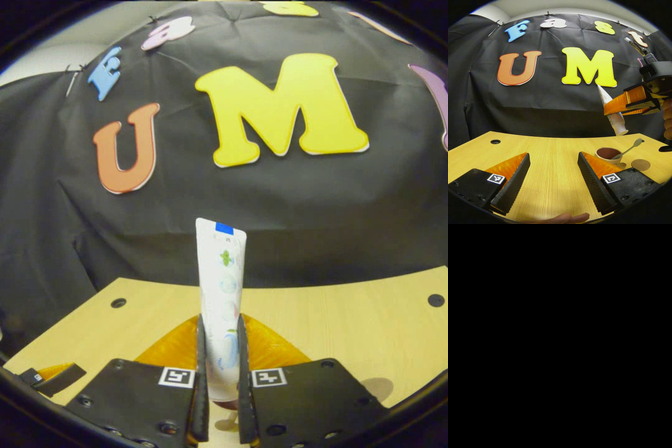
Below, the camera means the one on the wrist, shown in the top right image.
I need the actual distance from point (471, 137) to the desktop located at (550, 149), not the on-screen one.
approximately 62cm

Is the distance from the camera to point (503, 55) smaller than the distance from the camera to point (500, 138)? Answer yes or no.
no

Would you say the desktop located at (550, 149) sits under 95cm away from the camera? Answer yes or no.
yes

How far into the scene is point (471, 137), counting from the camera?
approximately 49cm

